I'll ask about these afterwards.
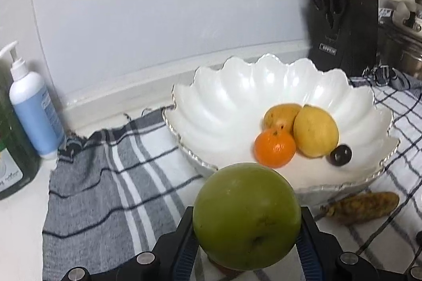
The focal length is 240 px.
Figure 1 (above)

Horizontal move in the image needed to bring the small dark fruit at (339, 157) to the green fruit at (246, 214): left.
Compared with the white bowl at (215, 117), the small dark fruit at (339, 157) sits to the right in the photo.
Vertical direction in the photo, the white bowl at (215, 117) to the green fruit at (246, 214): down.
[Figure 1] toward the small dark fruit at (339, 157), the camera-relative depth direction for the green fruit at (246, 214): farther
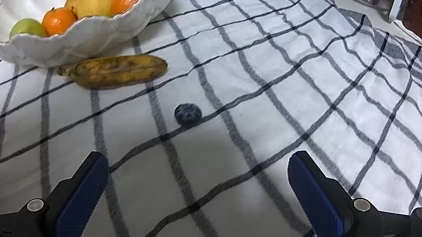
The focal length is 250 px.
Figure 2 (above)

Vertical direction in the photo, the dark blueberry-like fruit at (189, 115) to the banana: up.
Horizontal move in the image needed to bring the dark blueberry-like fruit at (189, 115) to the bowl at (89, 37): left.
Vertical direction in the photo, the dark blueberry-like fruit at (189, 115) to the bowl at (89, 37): up.
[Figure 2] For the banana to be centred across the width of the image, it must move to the right.
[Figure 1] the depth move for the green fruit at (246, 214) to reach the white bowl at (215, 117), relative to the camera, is farther
